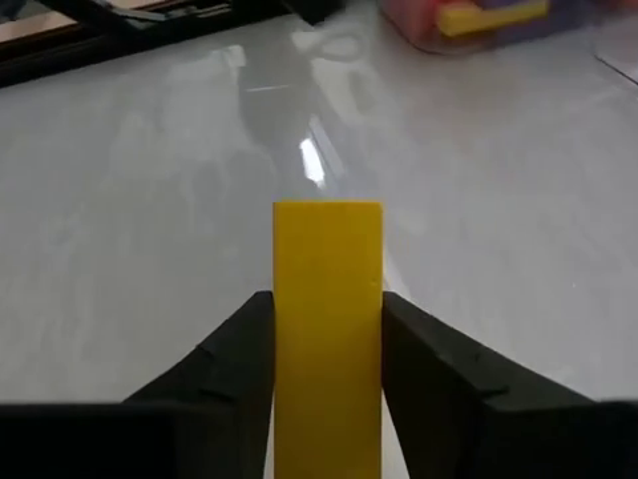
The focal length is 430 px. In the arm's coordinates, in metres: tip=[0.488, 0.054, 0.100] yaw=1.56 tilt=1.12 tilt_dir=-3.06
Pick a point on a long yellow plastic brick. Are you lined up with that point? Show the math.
Long yellow plastic brick: at (328, 306)
Spot straight below the gripper: (322, 312)
Gap right in the picture ≈ 0.002 m
Gap up in the picture ≈ -0.006 m
Picture right, in the arm's axes = (cos(yaw), sin(yaw)) = (cos(1.56), sin(1.56)) = (0.011, 1.000)
Picture up, in the arm's axes = (-sin(yaw), cos(yaw)) = (-1.000, 0.011)
Move = gap right × picture right + gap up × picture up = 0.002 × (0.011, 1.000) + (-0.006) × (-1.000, 0.011) = (0.006, 0.002) m
Goal = tip + move = (0.488, 0.054) + (0.006, 0.002) = (0.494, 0.056) m
Distance to move = √(0.006² + 0.002²) = 0.006 m
Lined up (within 0.02 m)? 0.006 < 0.02, so yes
